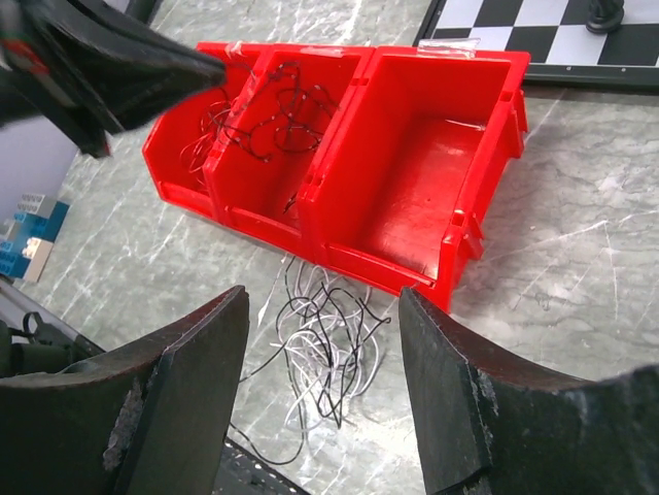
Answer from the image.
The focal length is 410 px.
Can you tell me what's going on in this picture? A robot's gripper is poised over a tangle of black and white cables on a grey marbled surface, with red plastic bins behind it, another gripper at the upper left and part of a checkered board at the top right.
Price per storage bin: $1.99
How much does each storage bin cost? Each storage bin costs $1.99.
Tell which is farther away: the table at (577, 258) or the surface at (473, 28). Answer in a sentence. The surface at (473, 28) sits farther back.
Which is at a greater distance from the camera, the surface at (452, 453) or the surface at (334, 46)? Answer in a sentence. The surface at (334, 46) is more distant.
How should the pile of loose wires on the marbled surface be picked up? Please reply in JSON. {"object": "tangled black and white cables", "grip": "pinch several strands near the middle of the pile", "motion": "lift slowly and straight up", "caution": "avoid yanking, since the strands are tangled and may snag"}
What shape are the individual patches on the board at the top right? Square, or nearly so.
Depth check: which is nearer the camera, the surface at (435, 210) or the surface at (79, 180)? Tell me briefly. The surface at (435, 210), it seems.
